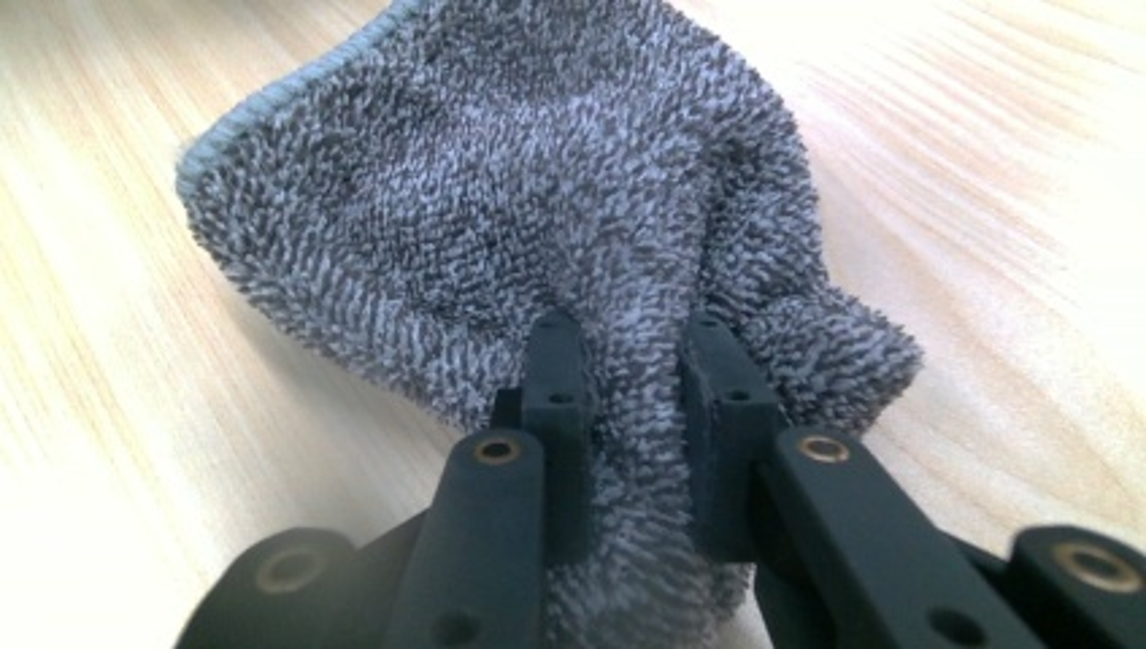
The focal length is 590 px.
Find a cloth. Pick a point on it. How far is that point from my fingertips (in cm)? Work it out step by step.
Where the fingertips would meet: at (618, 358), depth ≈ 11.2 cm
Cloth: at (514, 204), depth ≈ 10.9 cm
Forward = object depth - fingertip depth = 10.9 - 11.2 = -0.3 cm
Right of the fingertips ≈ -1.9 cm
Down from the fingertips ≈ -2.9 cm
Total distance = √(forward² + right² + down²) = √((-0.3)² + (-1.9)² + (-2.9)²) = 3.5 cm
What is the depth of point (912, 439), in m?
0.11
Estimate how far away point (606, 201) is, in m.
0.10
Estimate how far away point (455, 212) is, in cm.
10.8
